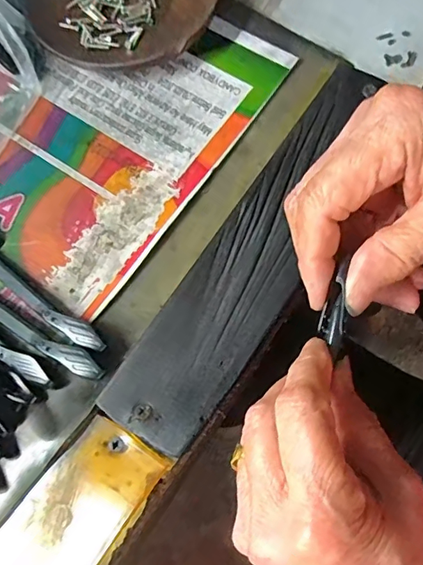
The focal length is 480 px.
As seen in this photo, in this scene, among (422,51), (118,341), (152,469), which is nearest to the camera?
(152,469)

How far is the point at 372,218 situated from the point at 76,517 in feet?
0.616

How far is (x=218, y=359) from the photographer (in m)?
0.226

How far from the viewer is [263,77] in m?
0.292

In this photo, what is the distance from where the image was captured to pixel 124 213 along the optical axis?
0.274 m

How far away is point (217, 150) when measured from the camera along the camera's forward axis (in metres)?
0.277

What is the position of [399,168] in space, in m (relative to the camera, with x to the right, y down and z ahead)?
(0.068, -0.040, 0.168)

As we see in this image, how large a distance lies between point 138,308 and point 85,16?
18.9 cm

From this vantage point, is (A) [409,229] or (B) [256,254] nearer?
(A) [409,229]

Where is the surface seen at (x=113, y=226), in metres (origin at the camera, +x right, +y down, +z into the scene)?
(-0.050, -0.028, 0.273)

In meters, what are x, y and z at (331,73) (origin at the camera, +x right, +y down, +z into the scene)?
(0.071, -0.118, 0.280)

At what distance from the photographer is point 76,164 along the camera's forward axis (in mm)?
293

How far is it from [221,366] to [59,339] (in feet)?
0.264

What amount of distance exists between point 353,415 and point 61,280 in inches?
6.60

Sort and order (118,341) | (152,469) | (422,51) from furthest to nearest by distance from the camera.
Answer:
(422,51) > (118,341) > (152,469)

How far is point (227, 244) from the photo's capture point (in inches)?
9.71

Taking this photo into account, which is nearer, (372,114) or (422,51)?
(372,114)

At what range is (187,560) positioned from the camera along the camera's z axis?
1.114 feet

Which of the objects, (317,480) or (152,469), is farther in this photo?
(152,469)

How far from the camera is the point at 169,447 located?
0.216 m

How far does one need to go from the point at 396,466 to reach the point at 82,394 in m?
0.151

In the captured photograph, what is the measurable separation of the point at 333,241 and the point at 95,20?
0.737 feet

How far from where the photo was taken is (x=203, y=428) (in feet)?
0.709
